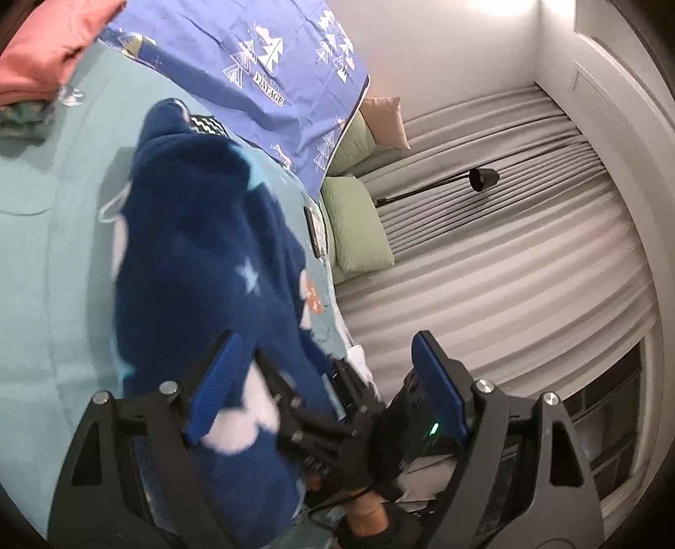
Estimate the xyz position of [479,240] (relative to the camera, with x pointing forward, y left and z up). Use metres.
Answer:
(1.215, -0.823, 0.141)

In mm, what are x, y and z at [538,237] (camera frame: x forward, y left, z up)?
(1070, -1171, 156)

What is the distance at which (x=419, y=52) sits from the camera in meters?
0.984

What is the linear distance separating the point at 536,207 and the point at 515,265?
0.375 metres

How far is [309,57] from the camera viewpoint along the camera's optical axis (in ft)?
2.472

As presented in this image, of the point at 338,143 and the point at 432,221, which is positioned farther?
the point at 432,221

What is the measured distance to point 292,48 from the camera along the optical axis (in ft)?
2.214

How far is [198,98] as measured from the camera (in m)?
0.449

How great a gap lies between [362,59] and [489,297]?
1.392 m

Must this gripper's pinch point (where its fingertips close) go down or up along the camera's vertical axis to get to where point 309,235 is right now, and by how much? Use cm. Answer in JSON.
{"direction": "up", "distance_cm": 12.1}

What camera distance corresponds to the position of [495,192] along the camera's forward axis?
1.162 meters

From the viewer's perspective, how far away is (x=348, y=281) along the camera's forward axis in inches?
58.07

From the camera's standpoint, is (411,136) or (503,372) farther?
(411,136)

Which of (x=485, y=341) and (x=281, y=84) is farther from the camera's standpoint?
(x=485, y=341)

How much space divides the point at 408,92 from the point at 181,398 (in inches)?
67.79

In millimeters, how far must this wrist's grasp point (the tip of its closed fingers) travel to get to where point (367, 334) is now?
1329

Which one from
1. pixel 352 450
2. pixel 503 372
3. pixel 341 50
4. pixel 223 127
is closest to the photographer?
pixel 352 450

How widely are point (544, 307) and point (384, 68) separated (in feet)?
5.064

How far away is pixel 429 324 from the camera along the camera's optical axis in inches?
49.78

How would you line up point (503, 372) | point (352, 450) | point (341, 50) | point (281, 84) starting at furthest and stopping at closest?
point (503, 372), point (341, 50), point (281, 84), point (352, 450)

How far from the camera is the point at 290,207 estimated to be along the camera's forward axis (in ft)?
1.942

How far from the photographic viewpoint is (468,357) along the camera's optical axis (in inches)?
44.70

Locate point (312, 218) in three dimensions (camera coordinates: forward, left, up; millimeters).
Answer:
(799, 41, 149)

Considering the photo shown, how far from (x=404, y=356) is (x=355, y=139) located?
1.176m

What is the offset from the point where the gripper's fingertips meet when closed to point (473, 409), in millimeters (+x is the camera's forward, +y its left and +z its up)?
(-68, -46, -10)

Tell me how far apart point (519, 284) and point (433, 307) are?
0.512 meters

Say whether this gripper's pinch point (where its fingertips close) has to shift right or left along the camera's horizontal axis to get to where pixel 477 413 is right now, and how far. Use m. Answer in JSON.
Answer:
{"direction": "right", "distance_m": 0.047}
